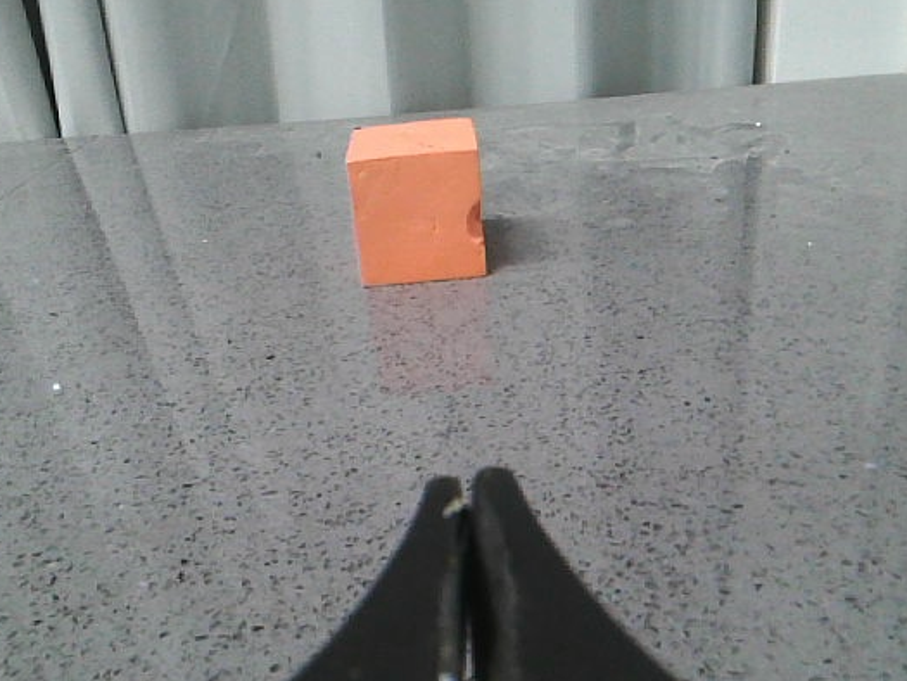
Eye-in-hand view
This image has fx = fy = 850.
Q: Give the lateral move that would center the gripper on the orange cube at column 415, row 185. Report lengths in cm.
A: 2.8 cm left
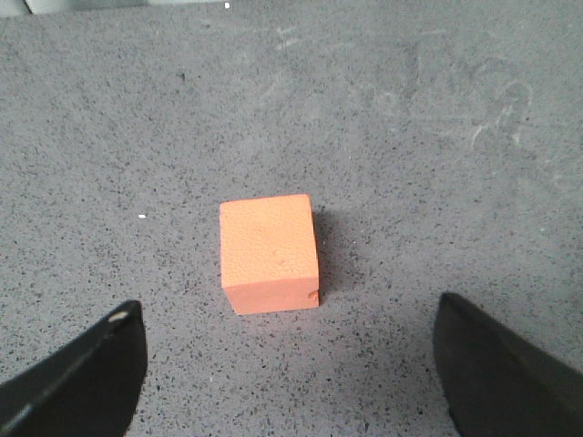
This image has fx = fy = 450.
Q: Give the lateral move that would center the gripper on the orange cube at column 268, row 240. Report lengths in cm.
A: 1.7 cm left
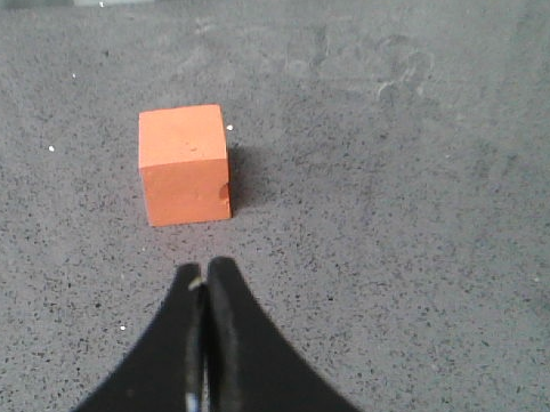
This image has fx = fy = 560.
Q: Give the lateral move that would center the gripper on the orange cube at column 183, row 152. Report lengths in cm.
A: 1.9 cm left
